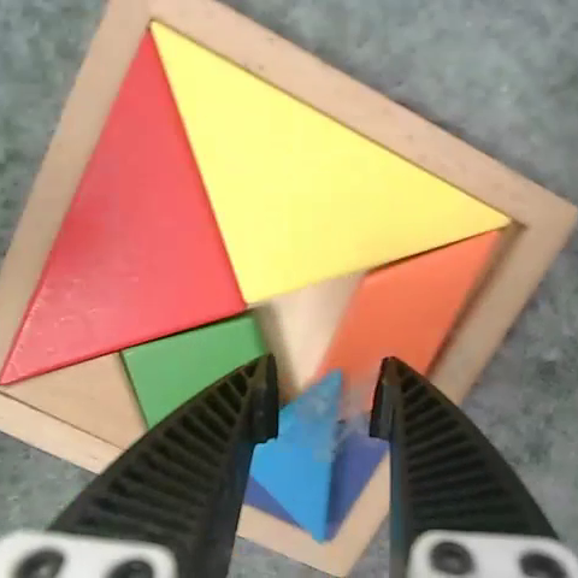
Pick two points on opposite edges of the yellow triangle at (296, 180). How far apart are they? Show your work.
Real span ≈ 4.7 cm
Edges: (239, 284), (331, 119)
Span in pixels = √((331 - 239)² + (284 - 119)²) = 189 px
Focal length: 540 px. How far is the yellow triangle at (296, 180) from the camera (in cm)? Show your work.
Depth = focal length × real span / span in pixels = 540 × 4.7 / 189 = 13.4 cm
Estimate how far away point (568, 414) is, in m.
0.16
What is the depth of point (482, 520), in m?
0.08
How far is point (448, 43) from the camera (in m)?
0.13
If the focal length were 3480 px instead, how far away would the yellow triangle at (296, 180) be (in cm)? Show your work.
Depth = focal length × real span / span in pixels = 3480 × 4.7 / 189 = 86.5 cm
